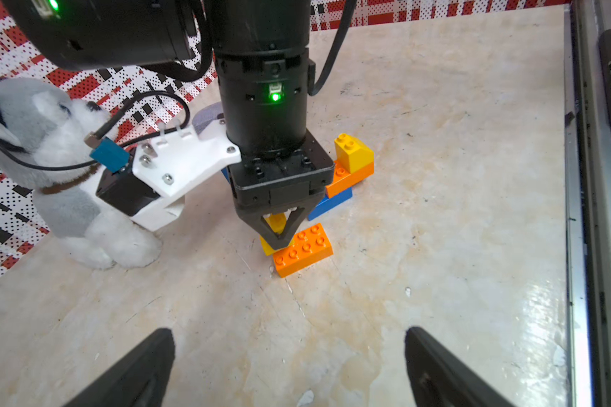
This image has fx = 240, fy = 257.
Question: With respect to the small yellow brick @ x=355, y=154, what is the relative position of the orange brick @ x=312, y=248 along the camera's left/right, up/down and forward/back axes? Answer in meters. Use signs: + is right and down and forward. Answer in JSON.
Answer: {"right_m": -0.047, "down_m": 0.095, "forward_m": -0.004}

Question: In this photo, is the blue brick @ x=341, y=194 on the right or the left side of the gripper? Answer in JSON.
Answer: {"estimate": "right"}

